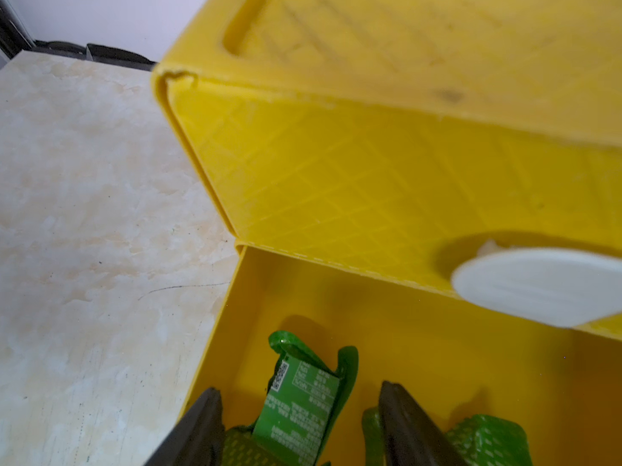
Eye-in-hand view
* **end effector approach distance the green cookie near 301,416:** 2.6cm
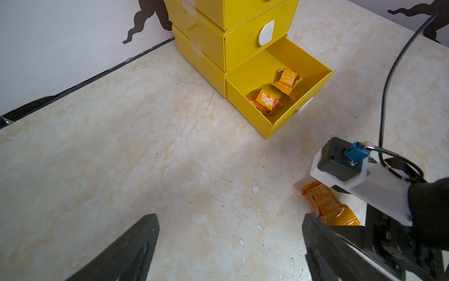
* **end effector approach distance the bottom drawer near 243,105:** 24.2cm
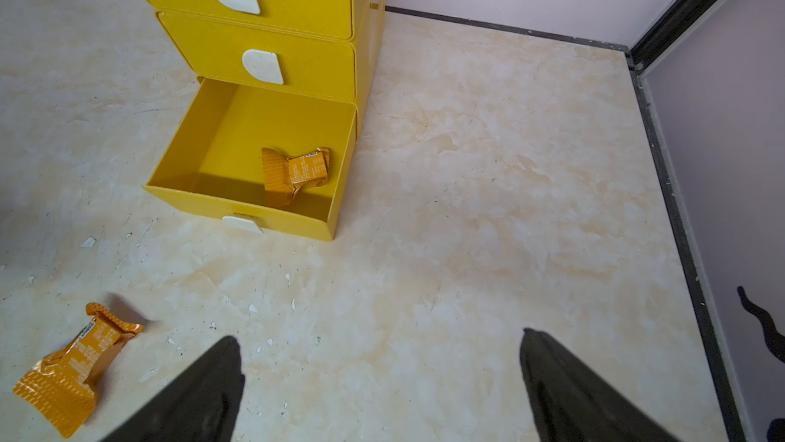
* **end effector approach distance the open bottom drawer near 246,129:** 31.5cm
